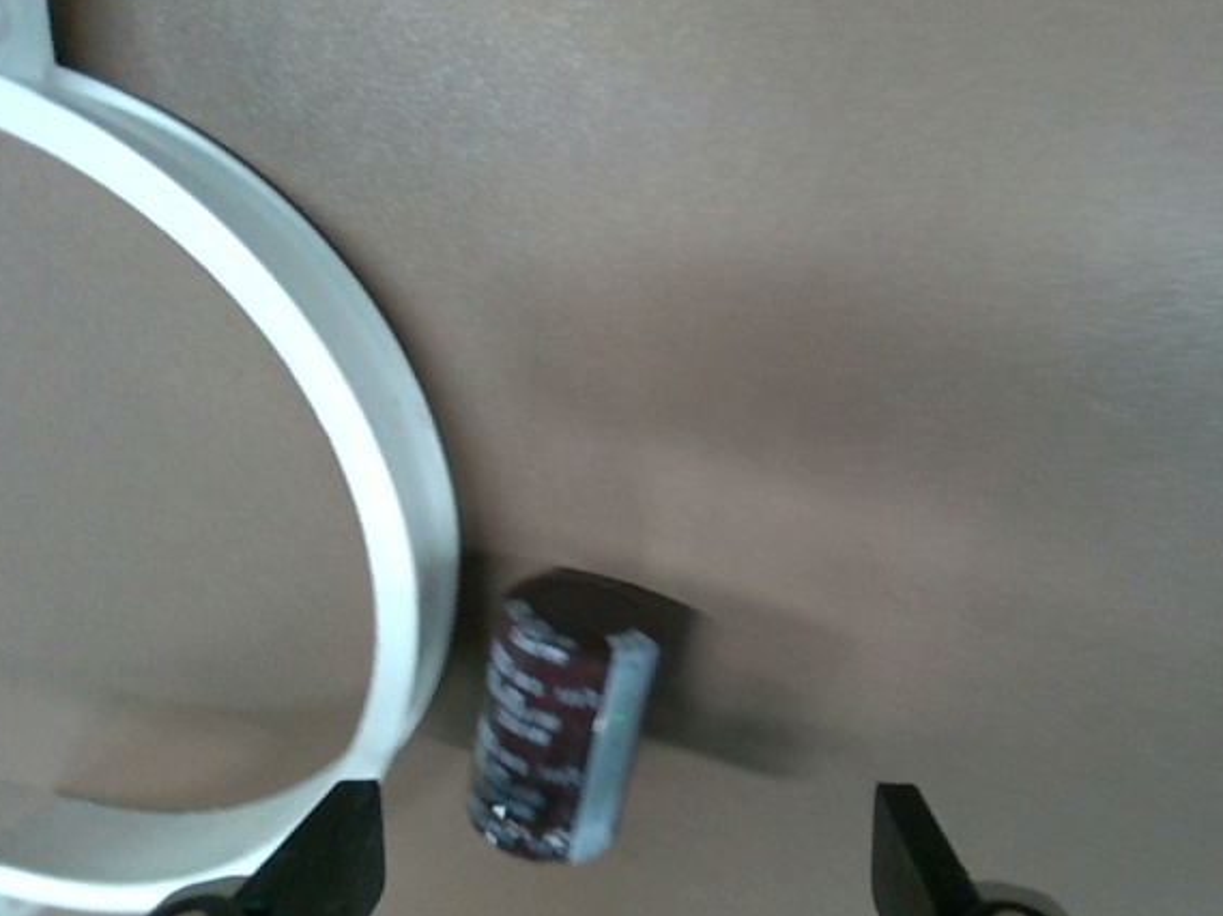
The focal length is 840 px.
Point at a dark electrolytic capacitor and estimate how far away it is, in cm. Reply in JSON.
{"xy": [574, 654], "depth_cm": 13.7}
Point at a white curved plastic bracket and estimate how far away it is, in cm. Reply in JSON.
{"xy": [59, 850], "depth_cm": 18.0}
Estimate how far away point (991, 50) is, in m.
0.126
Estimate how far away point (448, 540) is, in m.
0.155
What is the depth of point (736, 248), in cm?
14.0
